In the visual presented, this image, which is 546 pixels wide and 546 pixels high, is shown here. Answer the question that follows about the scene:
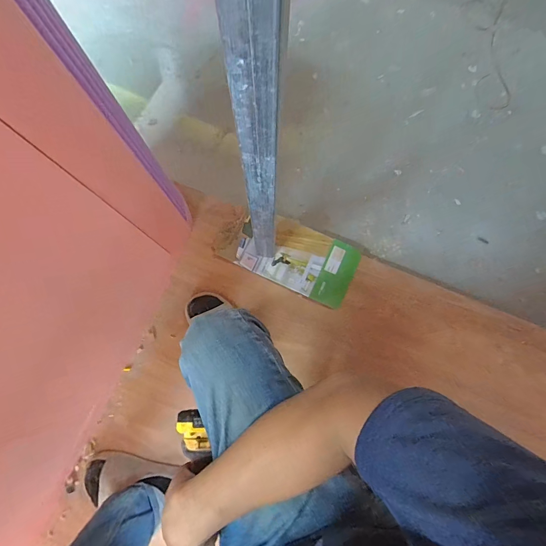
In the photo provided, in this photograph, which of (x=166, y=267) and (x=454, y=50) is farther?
(x=454, y=50)

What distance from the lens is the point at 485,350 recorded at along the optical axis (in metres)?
0.863

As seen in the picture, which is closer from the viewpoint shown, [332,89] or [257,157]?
[257,157]

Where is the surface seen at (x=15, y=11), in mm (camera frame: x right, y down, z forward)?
(-255, -259, 309)

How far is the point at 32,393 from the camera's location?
0.706 metres

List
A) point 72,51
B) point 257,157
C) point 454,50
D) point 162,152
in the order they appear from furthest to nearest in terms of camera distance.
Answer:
point 454,50 > point 162,152 > point 72,51 > point 257,157

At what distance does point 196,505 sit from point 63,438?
64.7 cm

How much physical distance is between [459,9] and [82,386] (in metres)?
1.724

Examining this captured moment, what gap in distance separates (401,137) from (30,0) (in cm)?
98.4

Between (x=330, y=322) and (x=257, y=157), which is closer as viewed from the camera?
(x=257, y=157)

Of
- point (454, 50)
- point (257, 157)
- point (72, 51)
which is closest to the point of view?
point (257, 157)

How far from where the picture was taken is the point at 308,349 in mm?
868

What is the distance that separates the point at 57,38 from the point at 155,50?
2.746 feet

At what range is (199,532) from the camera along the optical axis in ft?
1.101

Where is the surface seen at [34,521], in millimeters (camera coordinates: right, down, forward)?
(-603, 629, 788)

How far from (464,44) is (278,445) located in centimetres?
139.0

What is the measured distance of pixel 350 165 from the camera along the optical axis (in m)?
1.055

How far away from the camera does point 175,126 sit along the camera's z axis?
1.148m

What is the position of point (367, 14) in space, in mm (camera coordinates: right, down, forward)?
(332, -910, 1094)

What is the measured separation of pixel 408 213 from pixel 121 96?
3.530 ft

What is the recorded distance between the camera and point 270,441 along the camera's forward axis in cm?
32.4

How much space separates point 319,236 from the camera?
0.924 metres

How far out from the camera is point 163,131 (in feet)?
3.735
